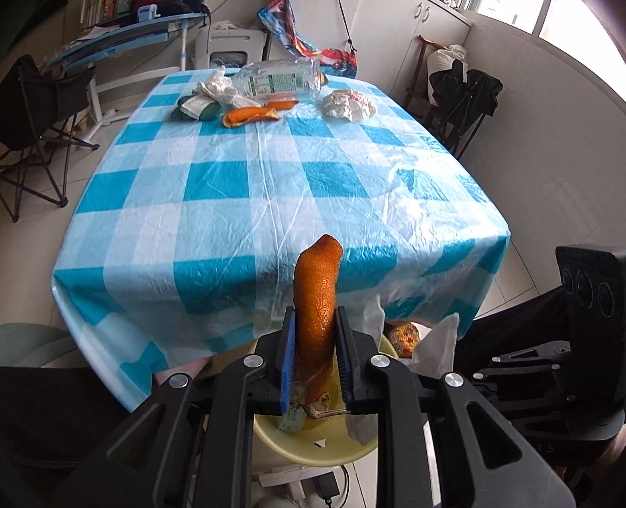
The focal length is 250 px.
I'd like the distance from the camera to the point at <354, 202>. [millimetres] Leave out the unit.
211
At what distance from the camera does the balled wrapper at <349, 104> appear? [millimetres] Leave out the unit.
317
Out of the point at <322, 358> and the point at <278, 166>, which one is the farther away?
point at <278, 166>
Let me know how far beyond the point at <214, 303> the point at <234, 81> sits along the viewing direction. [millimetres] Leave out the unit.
90
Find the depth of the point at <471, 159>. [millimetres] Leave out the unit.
1210
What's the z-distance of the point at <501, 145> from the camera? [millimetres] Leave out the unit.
992
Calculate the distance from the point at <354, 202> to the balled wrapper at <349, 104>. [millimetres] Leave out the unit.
209
